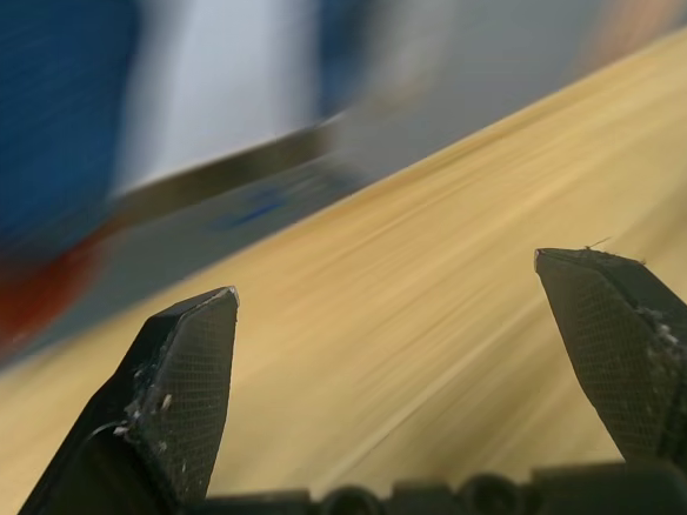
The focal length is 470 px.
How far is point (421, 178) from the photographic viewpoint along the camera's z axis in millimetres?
260

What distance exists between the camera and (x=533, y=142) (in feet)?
0.96

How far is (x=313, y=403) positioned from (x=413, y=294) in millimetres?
68

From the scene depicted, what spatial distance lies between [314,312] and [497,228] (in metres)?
0.11

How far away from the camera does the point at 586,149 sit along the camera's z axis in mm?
292

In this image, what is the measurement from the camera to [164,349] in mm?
70

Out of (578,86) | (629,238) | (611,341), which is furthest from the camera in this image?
(578,86)

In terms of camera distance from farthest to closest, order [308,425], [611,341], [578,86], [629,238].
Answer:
1. [578,86]
2. [629,238]
3. [308,425]
4. [611,341]

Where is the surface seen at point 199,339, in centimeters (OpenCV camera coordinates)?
(-2.5, 1.4, 8.2)

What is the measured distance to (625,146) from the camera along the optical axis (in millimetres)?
297

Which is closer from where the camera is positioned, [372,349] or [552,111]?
[372,349]

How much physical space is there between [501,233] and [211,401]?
0.628 ft

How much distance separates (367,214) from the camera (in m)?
0.24

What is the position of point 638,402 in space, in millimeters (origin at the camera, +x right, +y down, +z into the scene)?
(44, 22, 68)

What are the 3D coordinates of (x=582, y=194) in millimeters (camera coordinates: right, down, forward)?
(139, -36, 266)

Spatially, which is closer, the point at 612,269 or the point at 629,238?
the point at 612,269

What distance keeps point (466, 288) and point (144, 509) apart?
0.572ft

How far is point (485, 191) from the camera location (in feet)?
0.85

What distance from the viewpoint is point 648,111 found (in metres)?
0.32

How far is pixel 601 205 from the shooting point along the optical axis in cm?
26.1

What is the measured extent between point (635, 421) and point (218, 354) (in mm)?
73

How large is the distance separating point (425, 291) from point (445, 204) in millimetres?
61

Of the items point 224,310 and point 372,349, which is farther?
point 372,349
